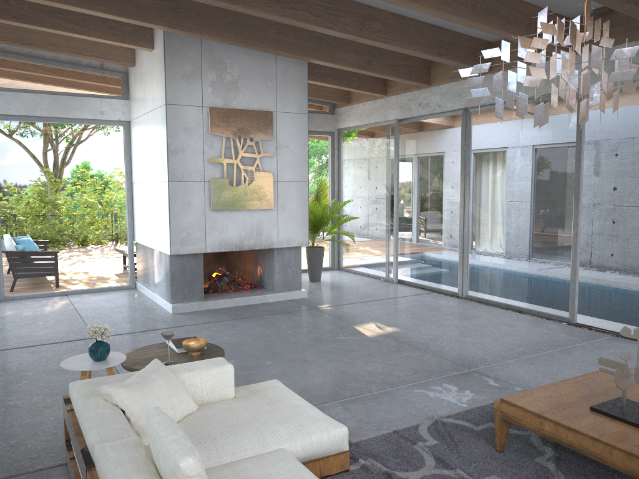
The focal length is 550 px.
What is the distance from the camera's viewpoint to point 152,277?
26.6 ft

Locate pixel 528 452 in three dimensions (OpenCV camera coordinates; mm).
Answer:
(1290, 1317, 3420)

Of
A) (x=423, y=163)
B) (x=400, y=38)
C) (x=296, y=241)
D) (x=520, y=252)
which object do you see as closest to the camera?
(x=400, y=38)

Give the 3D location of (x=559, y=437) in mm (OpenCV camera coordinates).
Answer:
(1311, 1083, 3024)

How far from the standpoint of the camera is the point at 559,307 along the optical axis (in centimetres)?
676

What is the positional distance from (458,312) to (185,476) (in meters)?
5.71

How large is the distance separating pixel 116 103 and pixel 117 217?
1.78 m

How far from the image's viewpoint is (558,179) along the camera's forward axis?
668 cm

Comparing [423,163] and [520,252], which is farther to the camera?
[423,163]

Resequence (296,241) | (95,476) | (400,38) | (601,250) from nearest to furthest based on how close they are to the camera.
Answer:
1. (95,476)
2. (400,38)
3. (296,241)
4. (601,250)

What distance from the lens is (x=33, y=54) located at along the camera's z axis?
8.04 metres

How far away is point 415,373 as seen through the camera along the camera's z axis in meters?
4.89

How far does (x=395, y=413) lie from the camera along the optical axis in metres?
4.03

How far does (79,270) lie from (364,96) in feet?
18.2

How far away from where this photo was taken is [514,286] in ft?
24.1

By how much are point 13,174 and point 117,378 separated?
19.7ft

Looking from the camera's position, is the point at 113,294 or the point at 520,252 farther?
the point at 113,294

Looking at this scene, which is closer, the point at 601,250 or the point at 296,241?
the point at 296,241

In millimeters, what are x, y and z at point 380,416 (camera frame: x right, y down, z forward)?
(437, 1275, 3973)

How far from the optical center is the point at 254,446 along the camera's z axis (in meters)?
2.92

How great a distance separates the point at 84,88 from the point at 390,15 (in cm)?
484

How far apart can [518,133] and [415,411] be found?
4.47 meters

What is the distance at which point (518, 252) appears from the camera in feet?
23.8
